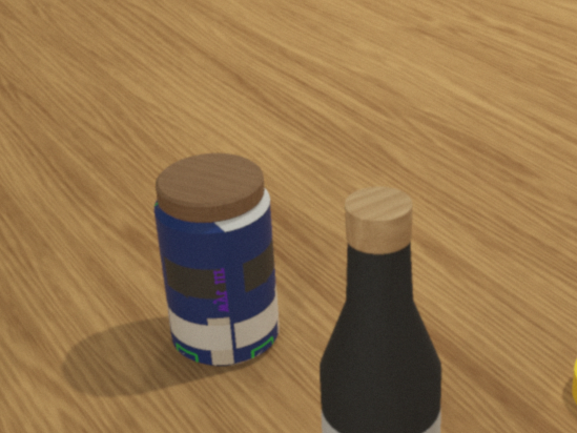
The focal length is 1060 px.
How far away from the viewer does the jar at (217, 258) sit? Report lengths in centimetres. approximately 68.7cm
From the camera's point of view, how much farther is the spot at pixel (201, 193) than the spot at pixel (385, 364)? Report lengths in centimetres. approximately 19.5cm
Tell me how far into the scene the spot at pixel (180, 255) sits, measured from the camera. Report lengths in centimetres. approximately 69.3cm
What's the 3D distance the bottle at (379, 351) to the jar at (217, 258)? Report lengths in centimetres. approximately 22.4cm
